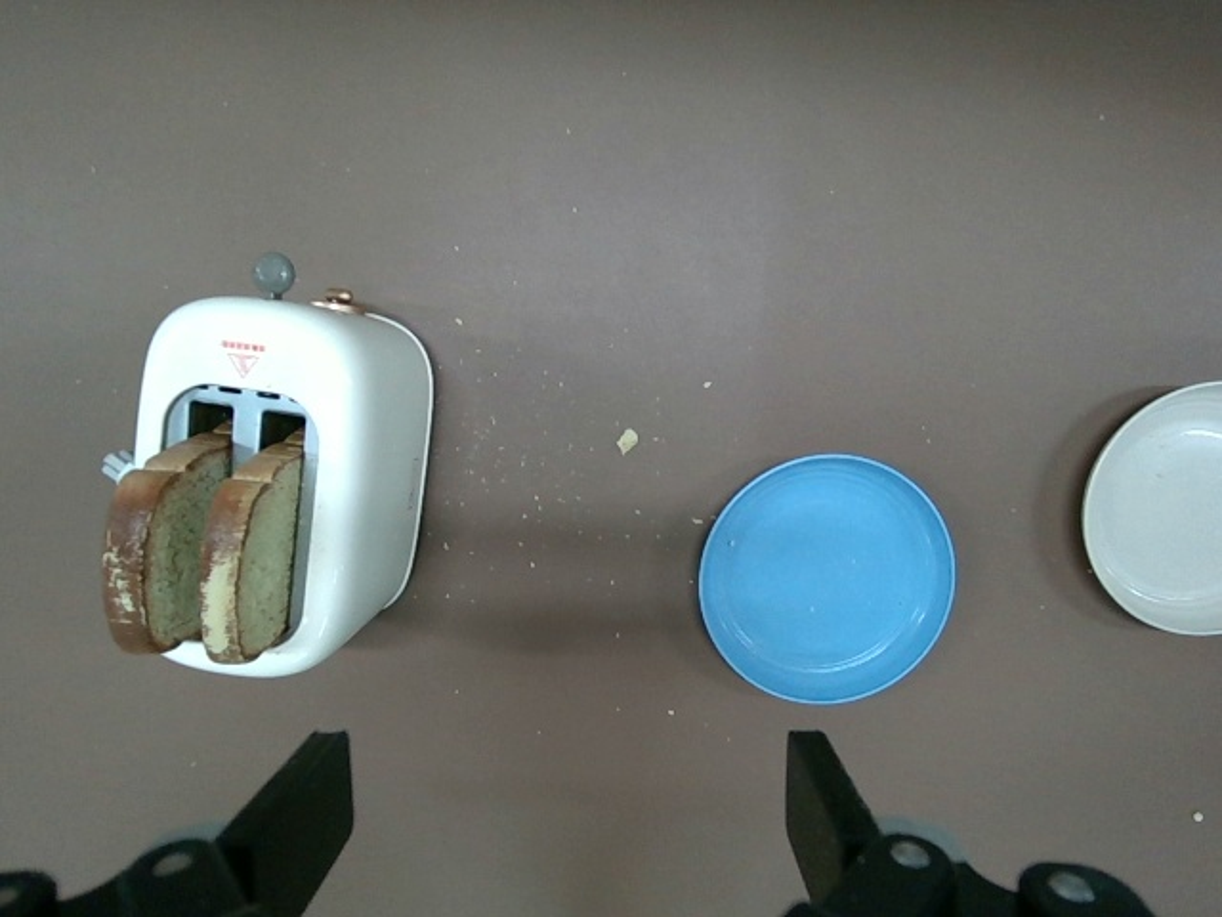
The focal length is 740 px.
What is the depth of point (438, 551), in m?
0.59
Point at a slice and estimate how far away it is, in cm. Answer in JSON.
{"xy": [163, 497], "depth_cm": 36.1}
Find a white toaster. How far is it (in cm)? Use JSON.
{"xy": [273, 367], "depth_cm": 41.2}
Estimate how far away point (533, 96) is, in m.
0.55
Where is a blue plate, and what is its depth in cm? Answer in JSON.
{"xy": [829, 554], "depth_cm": 58.6}
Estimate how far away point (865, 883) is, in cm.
9.8
